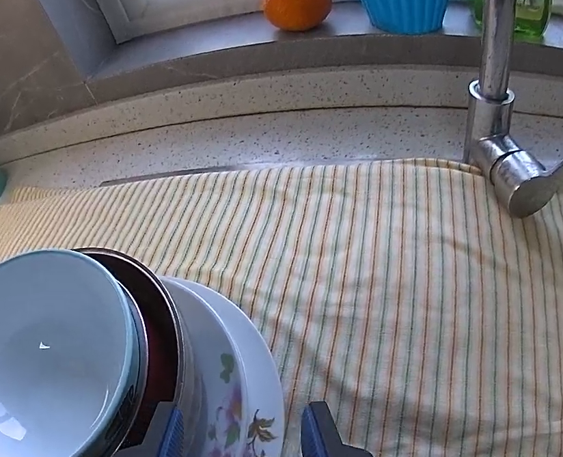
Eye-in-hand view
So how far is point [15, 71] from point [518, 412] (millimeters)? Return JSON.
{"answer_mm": 654}

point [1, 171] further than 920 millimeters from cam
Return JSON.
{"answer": false}

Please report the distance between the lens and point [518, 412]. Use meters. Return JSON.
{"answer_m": 0.199}

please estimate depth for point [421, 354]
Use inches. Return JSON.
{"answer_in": 9.3}

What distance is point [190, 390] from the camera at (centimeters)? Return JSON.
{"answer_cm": 15.7}

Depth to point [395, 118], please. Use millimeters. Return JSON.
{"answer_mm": 443}

